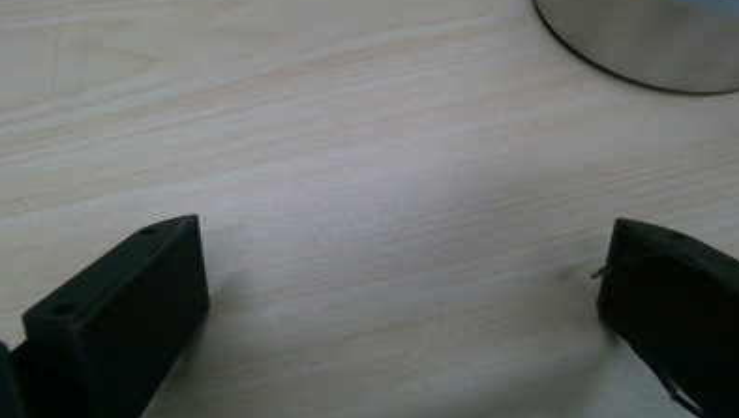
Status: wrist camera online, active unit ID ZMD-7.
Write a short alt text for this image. An open black gripper above a light wood-grain surface.
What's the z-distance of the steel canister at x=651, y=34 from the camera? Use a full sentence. Seen from the camera, the steel canister at x=651, y=34 lies at a depth of 5.1 inches.
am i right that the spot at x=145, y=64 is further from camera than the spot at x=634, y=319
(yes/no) yes
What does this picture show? Two black gripper fingers are spread open over a pale wood-grain surface, with part of a round metallic object at the top right.
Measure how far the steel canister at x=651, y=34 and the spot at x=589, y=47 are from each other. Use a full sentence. The straight-line distance between the steel canister at x=651, y=34 and the spot at x=589, y=47 is 0.8 inches.
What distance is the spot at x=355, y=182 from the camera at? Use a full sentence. The z-distance from the camera to the spot at x=355, y=182 is 5.1 inches.
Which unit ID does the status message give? ZMD-7
